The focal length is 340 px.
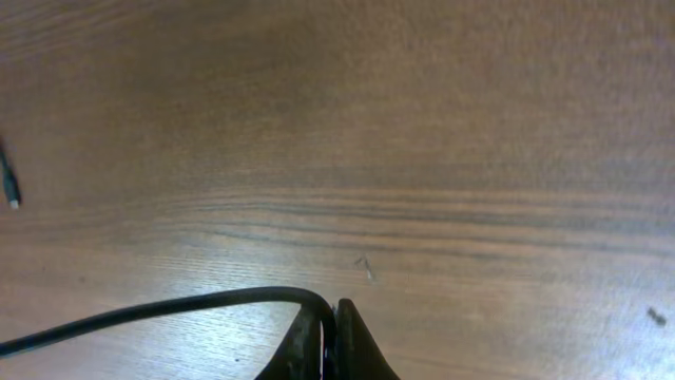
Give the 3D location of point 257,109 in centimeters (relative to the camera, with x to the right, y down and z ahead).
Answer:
(-4.9, -5.1, 21.8)

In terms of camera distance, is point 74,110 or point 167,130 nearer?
point 167,130

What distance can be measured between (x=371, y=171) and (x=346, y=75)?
56 millimetres

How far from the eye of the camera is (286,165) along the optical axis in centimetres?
21.8

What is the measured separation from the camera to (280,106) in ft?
0.70

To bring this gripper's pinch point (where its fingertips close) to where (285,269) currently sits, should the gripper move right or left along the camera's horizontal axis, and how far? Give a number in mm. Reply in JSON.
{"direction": "left", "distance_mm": 33}

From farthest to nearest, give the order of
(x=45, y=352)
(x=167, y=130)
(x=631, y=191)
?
(x=45, y=352) > (x=167, y=130) > (x=631, y=191)

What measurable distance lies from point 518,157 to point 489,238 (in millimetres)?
43

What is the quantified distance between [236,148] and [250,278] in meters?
0.09

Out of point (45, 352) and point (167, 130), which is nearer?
point (167, 130)

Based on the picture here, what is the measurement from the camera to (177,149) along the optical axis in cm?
25.0

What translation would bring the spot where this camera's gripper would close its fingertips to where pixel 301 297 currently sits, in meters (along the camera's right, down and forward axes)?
(-0.022, 0.037, 0.136)

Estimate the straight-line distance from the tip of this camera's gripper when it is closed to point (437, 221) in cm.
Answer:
11.0

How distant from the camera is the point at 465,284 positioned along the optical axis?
18.7 cm

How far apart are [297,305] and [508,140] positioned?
0.540 feet

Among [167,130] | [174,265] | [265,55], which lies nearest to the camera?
[265,55]

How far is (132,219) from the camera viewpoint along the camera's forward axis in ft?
0.93

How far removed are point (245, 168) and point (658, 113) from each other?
8.50 inches

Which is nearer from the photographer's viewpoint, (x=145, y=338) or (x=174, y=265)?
(x=174, y=265)

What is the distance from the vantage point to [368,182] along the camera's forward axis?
0.651ft

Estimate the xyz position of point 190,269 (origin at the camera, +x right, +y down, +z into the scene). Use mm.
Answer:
(-113, 62, 266)

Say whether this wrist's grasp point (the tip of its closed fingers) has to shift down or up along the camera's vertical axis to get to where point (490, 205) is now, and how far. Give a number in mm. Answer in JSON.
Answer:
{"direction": "up", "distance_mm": 27}

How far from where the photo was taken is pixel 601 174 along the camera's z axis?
155 millimetres

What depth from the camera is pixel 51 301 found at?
35.1cm

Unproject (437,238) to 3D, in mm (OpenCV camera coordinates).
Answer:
(57, 27, 189)

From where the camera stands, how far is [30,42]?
294 mm

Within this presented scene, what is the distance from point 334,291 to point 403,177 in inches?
3.40
